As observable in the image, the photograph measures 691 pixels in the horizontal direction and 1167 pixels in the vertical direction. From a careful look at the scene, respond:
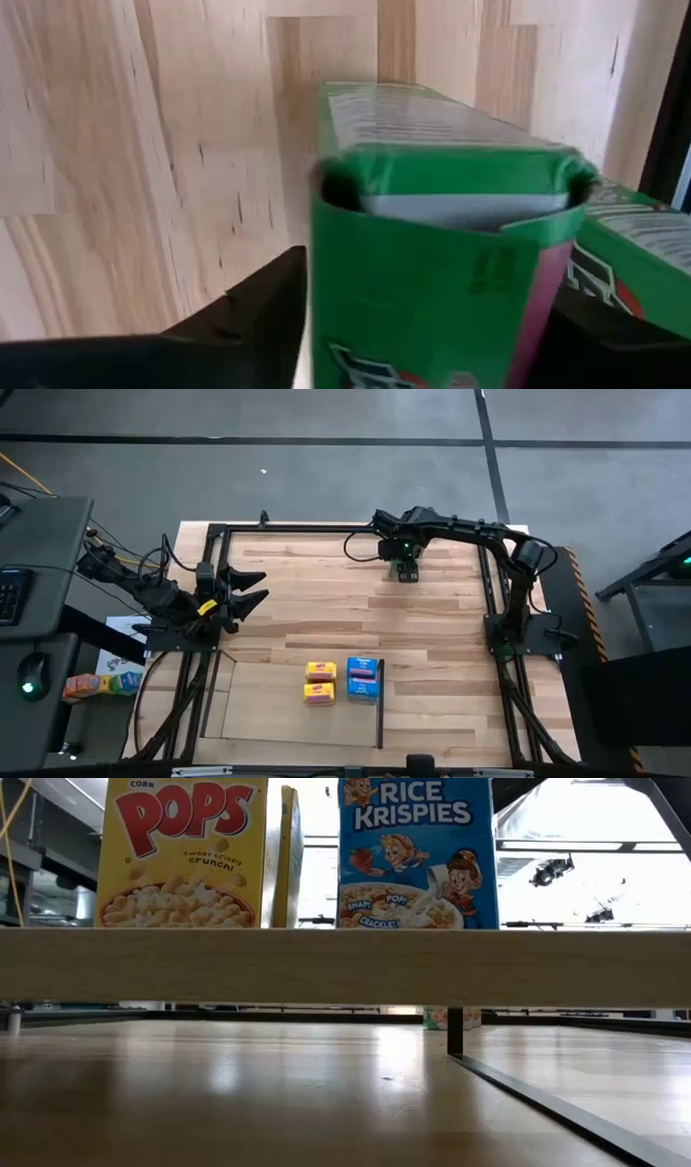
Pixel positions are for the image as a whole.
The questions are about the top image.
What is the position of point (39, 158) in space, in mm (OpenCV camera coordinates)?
(-124, -15, 161)

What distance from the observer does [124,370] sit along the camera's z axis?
0.124 feet

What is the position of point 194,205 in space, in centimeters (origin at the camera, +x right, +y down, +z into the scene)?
(-6.7, 0.5, 17.6)

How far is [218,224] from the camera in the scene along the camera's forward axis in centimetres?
18.0

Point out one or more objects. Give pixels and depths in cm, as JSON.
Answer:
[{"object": "green cereal box", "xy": [439, 278], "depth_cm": 5.6}]

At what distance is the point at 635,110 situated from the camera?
18.1 centimetres

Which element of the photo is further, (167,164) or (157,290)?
(157,290)

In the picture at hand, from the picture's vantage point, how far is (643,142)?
187 millimetres

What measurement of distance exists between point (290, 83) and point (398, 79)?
46mm

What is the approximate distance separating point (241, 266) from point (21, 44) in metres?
0.12

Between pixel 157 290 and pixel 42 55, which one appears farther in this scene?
pixel 157 290

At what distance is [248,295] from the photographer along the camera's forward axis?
7.6 cm

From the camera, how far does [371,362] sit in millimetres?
63

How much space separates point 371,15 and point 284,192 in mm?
84

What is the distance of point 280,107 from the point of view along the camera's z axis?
0.16m

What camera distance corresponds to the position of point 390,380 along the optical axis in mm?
64

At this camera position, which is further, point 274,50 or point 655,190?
point 655,190

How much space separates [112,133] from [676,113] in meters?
0.26
